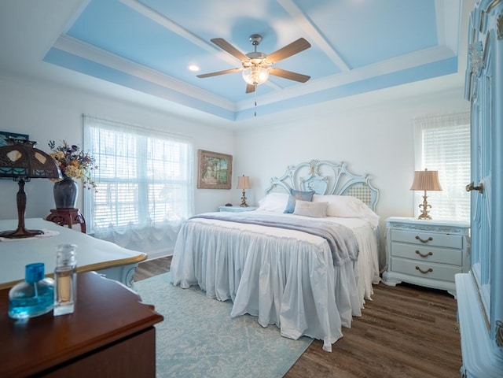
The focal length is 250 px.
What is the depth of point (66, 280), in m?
0.619
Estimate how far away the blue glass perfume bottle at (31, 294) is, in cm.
59.2
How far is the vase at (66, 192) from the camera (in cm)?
278.3
